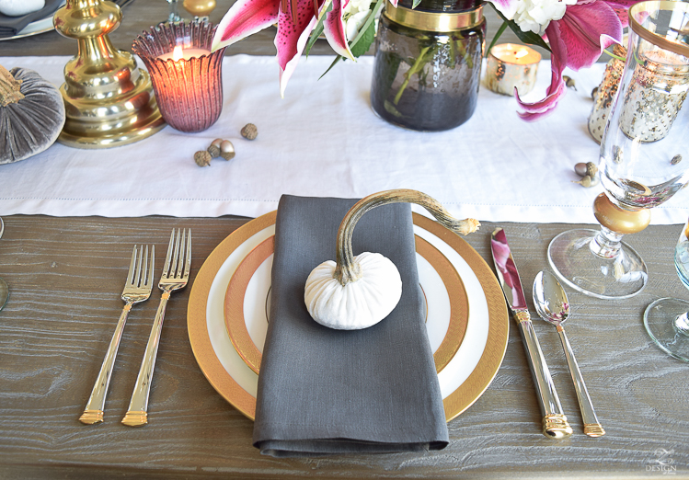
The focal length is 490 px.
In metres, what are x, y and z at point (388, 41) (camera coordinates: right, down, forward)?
(0.06, -0.26, 0.65)

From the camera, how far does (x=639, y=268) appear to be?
1.72 feet

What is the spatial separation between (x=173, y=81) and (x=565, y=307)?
545 mm

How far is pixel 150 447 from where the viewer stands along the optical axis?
0.37 meters

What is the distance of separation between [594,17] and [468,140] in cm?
25

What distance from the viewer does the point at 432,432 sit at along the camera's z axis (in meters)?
0.34

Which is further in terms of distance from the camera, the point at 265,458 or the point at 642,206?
the point at 642,206

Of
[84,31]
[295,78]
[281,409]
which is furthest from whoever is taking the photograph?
[295,78]

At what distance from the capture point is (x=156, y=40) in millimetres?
690

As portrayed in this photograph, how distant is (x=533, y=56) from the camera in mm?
812

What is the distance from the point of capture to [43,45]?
908 millimetres

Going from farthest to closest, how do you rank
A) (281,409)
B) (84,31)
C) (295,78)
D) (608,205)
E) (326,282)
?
(295,78)
(84,31)
(608,205)
(326,282)
(281,409)

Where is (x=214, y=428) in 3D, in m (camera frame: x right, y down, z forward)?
(-0.10, 0.14, 0.38)

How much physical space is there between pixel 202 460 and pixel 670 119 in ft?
1.57

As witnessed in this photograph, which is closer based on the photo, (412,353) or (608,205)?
(412,353)

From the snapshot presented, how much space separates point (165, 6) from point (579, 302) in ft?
3.26

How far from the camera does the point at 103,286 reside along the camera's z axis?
1.62 ft

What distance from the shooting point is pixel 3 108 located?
62 centimetres

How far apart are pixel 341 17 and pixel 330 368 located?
11.4 inches

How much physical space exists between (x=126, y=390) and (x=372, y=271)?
0.22m

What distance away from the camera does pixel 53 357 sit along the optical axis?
0.43 metres

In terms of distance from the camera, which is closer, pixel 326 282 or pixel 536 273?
pixel 326 282

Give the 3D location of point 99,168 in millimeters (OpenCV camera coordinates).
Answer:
(-330, -96, 664)
